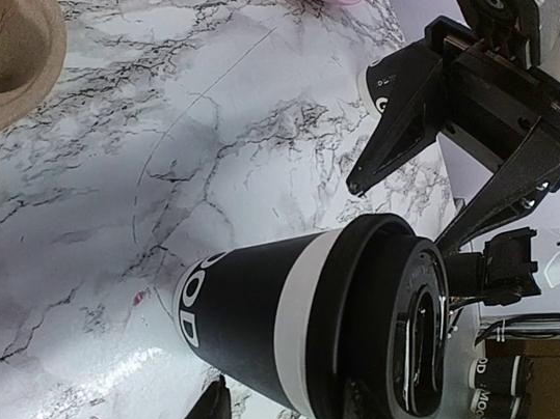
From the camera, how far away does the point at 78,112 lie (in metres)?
0.15

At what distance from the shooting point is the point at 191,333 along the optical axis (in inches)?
6.37

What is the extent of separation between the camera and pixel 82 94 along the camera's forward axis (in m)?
0.16

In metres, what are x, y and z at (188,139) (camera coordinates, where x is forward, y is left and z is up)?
(0.202, 0.054, 0.042)

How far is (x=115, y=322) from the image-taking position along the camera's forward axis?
15.7cm

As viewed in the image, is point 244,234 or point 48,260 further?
point 244,234

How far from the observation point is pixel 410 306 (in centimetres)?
10.3

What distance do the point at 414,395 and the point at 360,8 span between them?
17.47 inches

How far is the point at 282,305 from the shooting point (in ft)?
0.36

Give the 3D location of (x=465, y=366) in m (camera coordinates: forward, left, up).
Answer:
(0.554, -0.352, -0.297)

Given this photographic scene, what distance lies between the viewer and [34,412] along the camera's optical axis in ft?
0.38

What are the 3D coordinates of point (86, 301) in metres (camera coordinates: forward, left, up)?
(0.148, 0.093, -0.044)

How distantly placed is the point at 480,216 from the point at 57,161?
19.1cm

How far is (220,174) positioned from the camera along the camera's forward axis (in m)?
0.22

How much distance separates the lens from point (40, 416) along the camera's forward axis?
11.8 cm

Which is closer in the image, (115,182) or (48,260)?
(48,260)

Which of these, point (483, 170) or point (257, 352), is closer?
point (257, 352)

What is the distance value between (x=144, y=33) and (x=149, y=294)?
153 millimetres

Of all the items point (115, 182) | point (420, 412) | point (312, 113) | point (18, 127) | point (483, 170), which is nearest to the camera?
point (420, 412)

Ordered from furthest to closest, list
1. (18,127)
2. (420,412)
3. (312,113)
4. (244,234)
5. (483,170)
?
1. (483,170)
2. (312,113)
3. (244,234)
4. (18,127)
5. (420,412)

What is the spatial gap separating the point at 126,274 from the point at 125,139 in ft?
0.23

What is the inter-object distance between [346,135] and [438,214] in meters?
0.24

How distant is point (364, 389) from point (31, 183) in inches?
6.28
